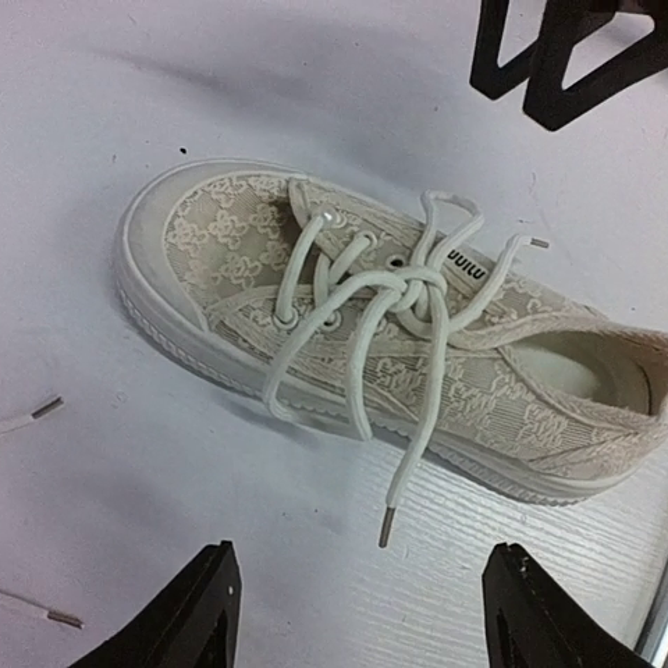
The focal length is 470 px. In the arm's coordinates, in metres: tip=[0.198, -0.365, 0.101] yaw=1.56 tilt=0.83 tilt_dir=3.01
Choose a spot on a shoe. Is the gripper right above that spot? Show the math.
Shoe: at (331, 306)
Where the gripper would land: (338, 535)
Gap right in the picture: about -0.008 m
Gap up in the picture: about 0.075 m
Picture right, in the arm's axes = (cos(yaw), sin(yaw)) = (cos(1.56), sin(1.56)) = (0.011, 1.000)
Picture up, in the arm's axes = (-sin(yaw), cos(yaw)) = (-1.000, 0.011)
Move = gap right * picture right + gap up * picture up = -0.008 * (0.011, 1.000) + 0.075 * (-1.000, 0.011) = (-0.075, -0.007) m
New position = tip + move = (0.198, -0.365) + (-0.075, -0.007) = (0.123, -0.372) m
Length of the move = sqrt((-0.075)^2 + (-0.007)^2) = 0.075 m
Lined up (within 0.02 m)? 0.075 >= 0.02, so no
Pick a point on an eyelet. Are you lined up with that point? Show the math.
Eyelet: at (283, 326)
Where the gripper would land: (338, 535)
Gap right in the picture: about -0.024 m
Gap up in the picture: about 0.074 m
Picture right, in the arm's axes = (cos(yaw), sin(yaw)) = (cos(1.56), sin(1.56)) = (0.011, 1.000)
Picture up, in the arm's axes = (-sin(yaw), cos(yaw)) = (-1.000, 0.011)
Move = gap right * picture right + gap up * picture up = -0.024 * (0.011, 1.000) + 0.074 * (-1.000, 0.011) = (-0.074, -0.023) m
New position = tip + move = (0.198, -0.365) + (-0.074, -0.023) = (0.124, -0.388) m
Length of the move = sqrt((-0.074)^2 + (-0.023)^2) = 0.077 m
Lined up (within 0.02 m)? 0.077 >= 0.02, so no
